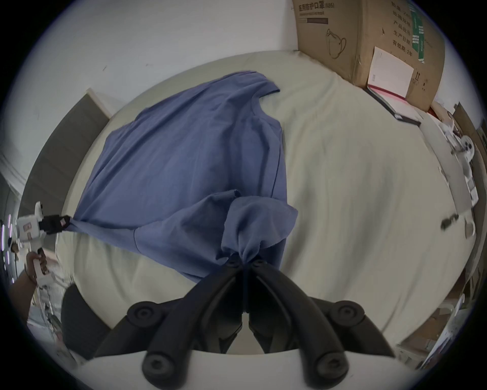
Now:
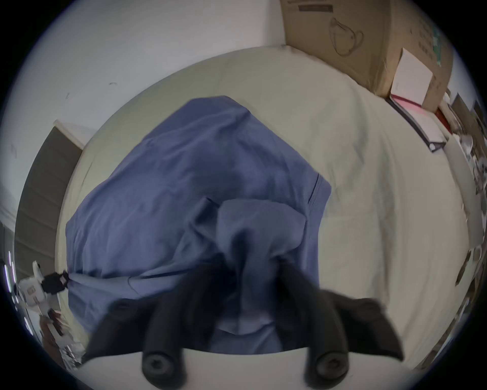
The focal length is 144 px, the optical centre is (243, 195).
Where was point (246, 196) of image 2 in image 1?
[246, 114]
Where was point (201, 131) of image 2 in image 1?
[226, 91]
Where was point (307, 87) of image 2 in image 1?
[297, 77]
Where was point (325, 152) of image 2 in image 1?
[292, 101]
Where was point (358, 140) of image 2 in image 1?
[318, 99]
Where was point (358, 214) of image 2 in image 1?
[306, 122]
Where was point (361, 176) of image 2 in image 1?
[313, 110]
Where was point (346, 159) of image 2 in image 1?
[305, 104]
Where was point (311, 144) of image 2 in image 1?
[286, 98]
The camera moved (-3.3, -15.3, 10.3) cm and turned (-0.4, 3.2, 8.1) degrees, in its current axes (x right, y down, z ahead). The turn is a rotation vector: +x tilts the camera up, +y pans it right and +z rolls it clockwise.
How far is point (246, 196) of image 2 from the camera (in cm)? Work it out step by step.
Same point in image 1: (246, 114)
Lens distortion: too large to triangulate
Estimated depth ≈ 14.2 cm
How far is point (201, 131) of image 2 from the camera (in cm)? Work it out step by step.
Same point in image 1: (226, 91)
Lens distortion: too large to triangulate
Estimated depth ≈ 17.9 cm
